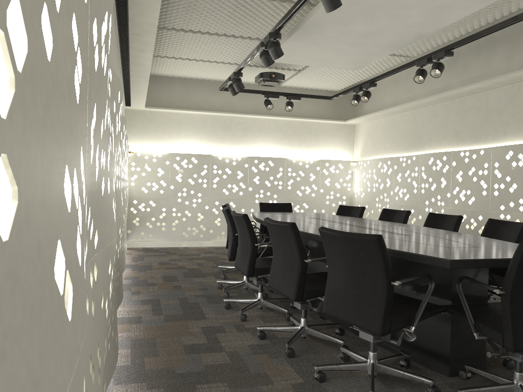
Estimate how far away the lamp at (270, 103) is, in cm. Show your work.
Opposite edges: (270, 93), (270, 110)
Actual span ≈ 19.6 cm
Span in pixels = 110 - 93 = 17 px
Focal length ≈ 450 px
Depth = focal length · actual span / span in pixels = 450 · 19.6 / 17 = 518.8 cm
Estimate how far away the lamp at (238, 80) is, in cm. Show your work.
Opposite edges: (236, 70), (239, 92)
Actual span ≈ 21.6 cm
Span in pixels = √((239 - 236)² + (92 - 70)²) = 22 px
Depth = focal length · actual span / span in pixels = 450 · 21.6 / 22 = 441.8 cm
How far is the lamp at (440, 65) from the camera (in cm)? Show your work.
Opposite edges: (448, 50), (431, 76)
Actual span ≈ 25.4 cm
Span in pixels = √((448 - 431)² + (76 - 50)²) = 31 px
Depth = focal length · actual span / span in pixels = 450 · 25.4 / 31 = 368.7 cm
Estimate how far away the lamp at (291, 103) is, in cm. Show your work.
Opposite edges: (285, 97), (301, 97)
Actual span ≈ 19.2 cm
Span in pixels = 301 - 285 = 16 px
Depth = focal length · actual span / span in pixels = 450 · 19.2 / 16 = 540.0 cm
